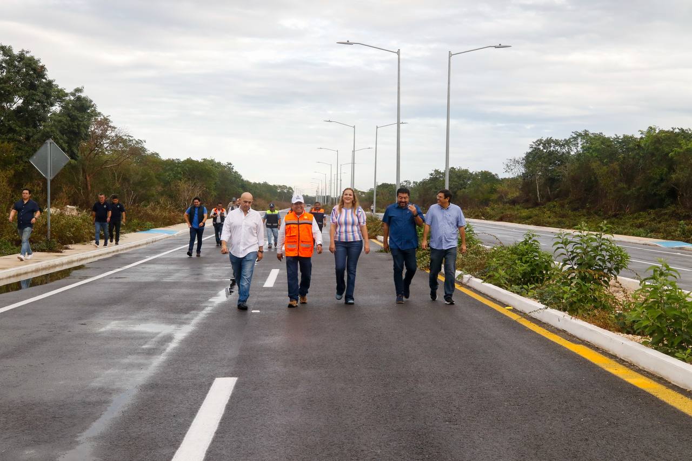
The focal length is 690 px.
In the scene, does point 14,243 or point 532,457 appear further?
point 14,243

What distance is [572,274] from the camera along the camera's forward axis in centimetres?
1108

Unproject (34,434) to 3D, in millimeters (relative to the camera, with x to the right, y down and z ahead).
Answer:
(-2030, 1328, 4477)

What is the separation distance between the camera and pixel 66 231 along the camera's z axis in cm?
2184

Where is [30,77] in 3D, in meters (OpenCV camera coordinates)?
(-18.18, -8.80, 39.53)

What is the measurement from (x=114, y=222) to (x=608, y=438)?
21.6 m

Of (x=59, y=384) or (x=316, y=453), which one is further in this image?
(x=59, y=384)

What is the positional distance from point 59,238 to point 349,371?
1771cm

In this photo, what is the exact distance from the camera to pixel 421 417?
16.0 ft

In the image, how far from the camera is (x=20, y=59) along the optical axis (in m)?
38.9

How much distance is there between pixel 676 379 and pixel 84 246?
66.3 ft

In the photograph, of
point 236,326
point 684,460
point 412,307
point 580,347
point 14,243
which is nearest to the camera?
point 684,460

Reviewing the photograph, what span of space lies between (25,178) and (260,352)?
36814 millimetres

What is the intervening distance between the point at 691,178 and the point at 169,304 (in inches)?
1349

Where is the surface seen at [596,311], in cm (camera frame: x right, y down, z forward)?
(316, 102, 867)

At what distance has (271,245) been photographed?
80.5 ft

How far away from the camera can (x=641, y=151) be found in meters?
47.2

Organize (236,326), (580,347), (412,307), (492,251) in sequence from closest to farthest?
(580,347) → (236,326) → (412,307) → (492,251)

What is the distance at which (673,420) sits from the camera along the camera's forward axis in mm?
4840

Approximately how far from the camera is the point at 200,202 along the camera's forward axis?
2016 cm

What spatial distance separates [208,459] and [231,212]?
6.35 m

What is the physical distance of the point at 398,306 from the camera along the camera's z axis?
1044cm

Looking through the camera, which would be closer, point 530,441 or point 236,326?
point 530,441
